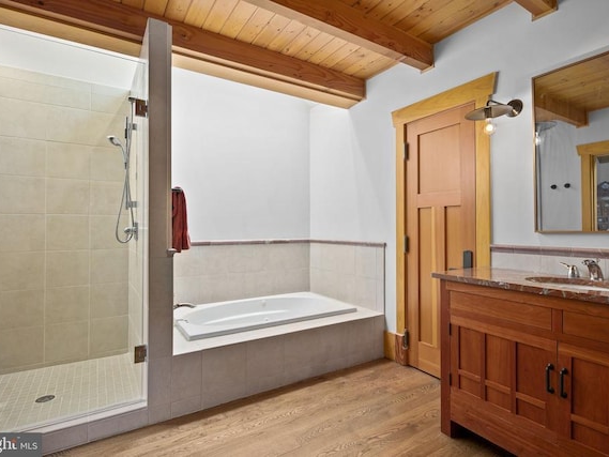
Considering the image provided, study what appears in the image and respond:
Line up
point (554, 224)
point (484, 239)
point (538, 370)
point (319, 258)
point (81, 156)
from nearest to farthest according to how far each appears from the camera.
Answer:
1. point (538, 370)
2. point (554, 224)
3. point (484, 239)
4. point (81, 156)
5. point (319, 258)

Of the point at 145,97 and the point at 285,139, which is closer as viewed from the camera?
the point at 145,97

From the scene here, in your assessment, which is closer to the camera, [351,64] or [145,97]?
[145,97]

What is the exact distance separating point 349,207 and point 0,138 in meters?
2.79

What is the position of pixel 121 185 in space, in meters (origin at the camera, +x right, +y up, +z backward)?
(-1.50, 0.35, -2.88)

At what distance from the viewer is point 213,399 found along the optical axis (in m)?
2.22

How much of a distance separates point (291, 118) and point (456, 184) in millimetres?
2069

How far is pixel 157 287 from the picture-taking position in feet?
6.70

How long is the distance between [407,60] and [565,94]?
3.47 feet

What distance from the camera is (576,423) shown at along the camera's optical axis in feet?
4.54

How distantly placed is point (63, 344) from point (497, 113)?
345 centimetres

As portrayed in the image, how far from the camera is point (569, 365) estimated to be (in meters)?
1.40

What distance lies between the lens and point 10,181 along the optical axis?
2528mm

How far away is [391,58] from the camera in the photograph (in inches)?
102

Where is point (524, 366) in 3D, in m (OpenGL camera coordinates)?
(1.00, -0.62, -1.56)

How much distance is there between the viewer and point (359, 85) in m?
3.22

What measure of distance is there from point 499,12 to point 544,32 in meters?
0.36

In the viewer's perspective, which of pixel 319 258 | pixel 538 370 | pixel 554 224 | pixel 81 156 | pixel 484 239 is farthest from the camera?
pixel 319 258

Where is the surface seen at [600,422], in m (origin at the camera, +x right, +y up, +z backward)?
(1.14, -0.74, -1.32)

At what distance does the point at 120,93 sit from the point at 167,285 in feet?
5.77

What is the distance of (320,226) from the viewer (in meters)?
3.83

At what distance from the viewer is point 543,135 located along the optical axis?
1982mm

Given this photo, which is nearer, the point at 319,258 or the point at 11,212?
the point at 11,212
